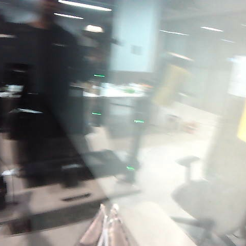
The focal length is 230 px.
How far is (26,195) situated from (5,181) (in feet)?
0.508

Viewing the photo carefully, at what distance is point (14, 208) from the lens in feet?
3.334

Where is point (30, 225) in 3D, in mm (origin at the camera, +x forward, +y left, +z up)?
(968, 375, -418)

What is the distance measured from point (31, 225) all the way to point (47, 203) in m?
0.118

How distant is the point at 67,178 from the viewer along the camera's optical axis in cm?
119.8

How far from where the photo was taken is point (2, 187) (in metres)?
0.975

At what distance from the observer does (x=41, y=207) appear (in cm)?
103.9

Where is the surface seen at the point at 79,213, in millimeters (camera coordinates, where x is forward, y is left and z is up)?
(1043, 192, -404)

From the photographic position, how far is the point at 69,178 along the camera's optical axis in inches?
47.15

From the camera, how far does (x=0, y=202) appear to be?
0.999 m

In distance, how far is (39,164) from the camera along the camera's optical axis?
127.2 cm

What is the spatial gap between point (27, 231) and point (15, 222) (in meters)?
0.071

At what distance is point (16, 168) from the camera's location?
1311 mm

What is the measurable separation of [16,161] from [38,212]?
1.622ft

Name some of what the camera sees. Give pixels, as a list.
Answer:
- glass (187,128)
